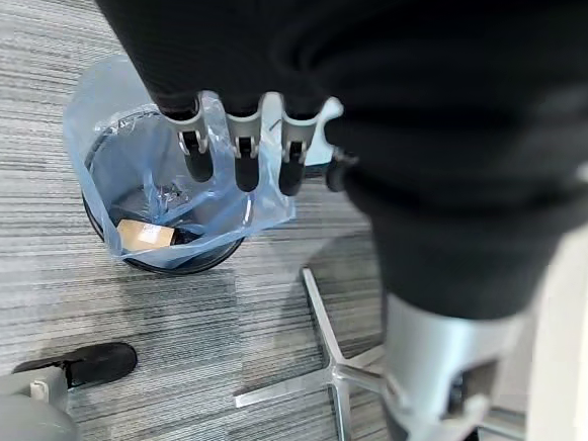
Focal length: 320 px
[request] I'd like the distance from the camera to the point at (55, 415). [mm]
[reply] The camera sees the point at (55, 415) at a depth of 227 mm.
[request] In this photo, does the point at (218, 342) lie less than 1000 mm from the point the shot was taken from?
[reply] Yes.
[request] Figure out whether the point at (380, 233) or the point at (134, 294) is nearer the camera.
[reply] In the depth comparison of the point at (134, 294) and the point at (380, 233), the closer one is the point at (380, 233).
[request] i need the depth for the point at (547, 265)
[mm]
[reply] The point at (547, 265) has a depth from the camera of 56 mm.
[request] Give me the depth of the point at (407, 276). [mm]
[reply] The picture puts the point at (407, 276) at a depth of 61 mm.
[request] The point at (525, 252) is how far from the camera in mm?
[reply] The camera sees the point at (525, 252) at a depth of 51 mm.
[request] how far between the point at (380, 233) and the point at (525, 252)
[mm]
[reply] Measured in 3D, the distance from the point at (380, 233) to the point at (525, 252) is 24 mm.
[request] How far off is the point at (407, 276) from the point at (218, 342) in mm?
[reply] The vector from the point at (218, 342) to the point at (407, 276) has a length of 610 mm.
